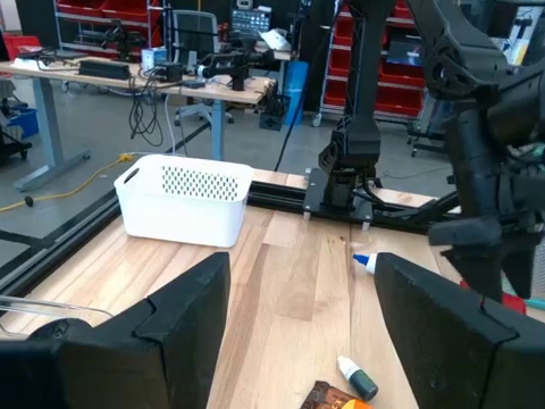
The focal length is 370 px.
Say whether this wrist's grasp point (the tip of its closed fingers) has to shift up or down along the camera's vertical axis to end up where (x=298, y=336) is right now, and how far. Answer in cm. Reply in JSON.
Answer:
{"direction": "down", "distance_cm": 13.2}

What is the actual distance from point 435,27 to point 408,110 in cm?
392.7

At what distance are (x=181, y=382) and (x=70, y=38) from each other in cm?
518.9

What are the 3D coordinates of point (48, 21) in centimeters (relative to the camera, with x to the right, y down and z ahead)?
(-253.6, -207.2, 412.9)

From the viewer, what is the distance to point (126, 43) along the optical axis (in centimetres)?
244.6

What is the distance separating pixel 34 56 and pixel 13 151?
92.2 cm

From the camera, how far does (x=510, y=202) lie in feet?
1.14

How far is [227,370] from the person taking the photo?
37.0 cm

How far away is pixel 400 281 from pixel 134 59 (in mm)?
2697

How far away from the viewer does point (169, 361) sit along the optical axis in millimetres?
62

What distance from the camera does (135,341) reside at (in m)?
0.06

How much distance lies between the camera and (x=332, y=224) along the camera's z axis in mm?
663

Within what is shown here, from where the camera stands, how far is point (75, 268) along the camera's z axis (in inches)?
19.21

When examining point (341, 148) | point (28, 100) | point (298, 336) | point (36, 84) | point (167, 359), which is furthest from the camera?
point (28, 100)

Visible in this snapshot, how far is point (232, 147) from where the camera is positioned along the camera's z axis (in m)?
3.38

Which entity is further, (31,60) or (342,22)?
(342,22)

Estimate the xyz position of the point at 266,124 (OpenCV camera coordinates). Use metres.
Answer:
(-0.037, -0.464, 2.143)

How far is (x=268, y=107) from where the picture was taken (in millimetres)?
2110

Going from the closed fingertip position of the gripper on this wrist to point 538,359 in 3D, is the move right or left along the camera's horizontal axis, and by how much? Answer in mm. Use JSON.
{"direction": "right", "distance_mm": 27}

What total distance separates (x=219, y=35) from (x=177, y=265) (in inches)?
140.04

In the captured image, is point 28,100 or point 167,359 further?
point 28,100

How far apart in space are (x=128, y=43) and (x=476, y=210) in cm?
265.8

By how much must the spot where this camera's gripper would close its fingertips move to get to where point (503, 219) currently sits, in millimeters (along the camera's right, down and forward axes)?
(204, -6, 229)

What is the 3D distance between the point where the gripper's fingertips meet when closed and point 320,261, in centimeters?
45.8

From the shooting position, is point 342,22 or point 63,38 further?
point 63,38

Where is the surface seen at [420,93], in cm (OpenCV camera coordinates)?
(158.2, -118.1, 392.1)

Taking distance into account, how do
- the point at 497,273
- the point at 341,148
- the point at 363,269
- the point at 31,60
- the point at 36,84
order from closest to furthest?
the point at 497,273 < the point at 363,269 < the point at 341,148 < the point at 31,60 < the point at 36,84
